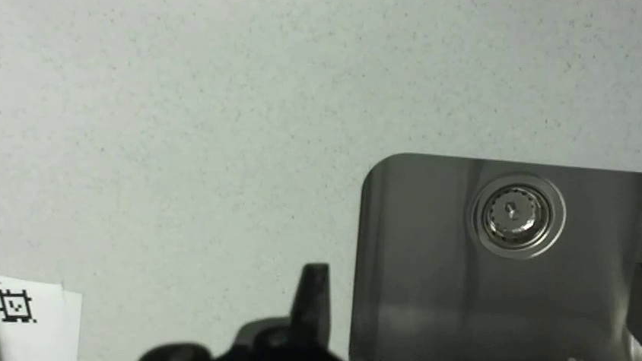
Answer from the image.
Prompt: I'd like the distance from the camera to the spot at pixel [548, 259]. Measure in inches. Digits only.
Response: 27.3

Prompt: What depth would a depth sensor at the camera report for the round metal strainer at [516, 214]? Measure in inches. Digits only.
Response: 27.4

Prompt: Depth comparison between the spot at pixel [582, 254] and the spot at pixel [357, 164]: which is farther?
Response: spot at pixel [582, 254]

